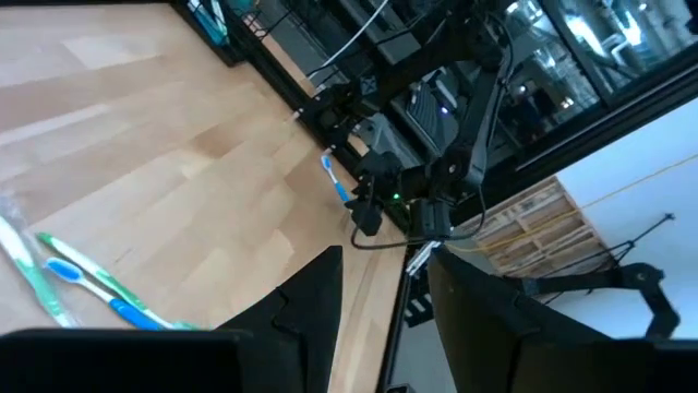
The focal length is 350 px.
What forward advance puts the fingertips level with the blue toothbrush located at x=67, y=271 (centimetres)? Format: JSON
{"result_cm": 18.9}
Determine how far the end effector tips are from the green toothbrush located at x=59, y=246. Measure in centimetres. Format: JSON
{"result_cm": 37.2}
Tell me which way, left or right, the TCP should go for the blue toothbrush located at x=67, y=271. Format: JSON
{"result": "left"}
